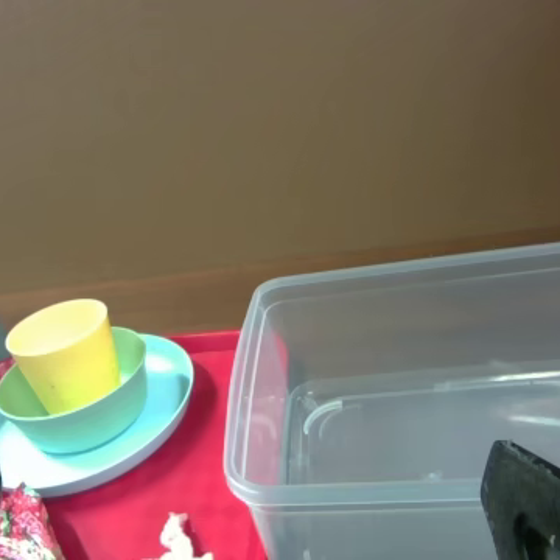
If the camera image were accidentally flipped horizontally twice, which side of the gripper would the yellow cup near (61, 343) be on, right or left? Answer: Left
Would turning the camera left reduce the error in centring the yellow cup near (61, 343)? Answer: Yes
